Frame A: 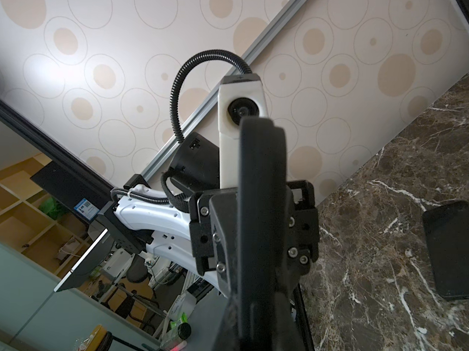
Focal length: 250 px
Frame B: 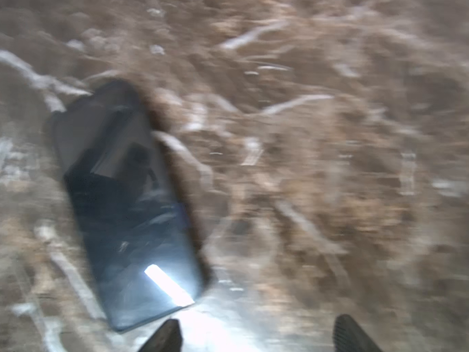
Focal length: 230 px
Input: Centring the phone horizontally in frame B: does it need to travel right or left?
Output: right
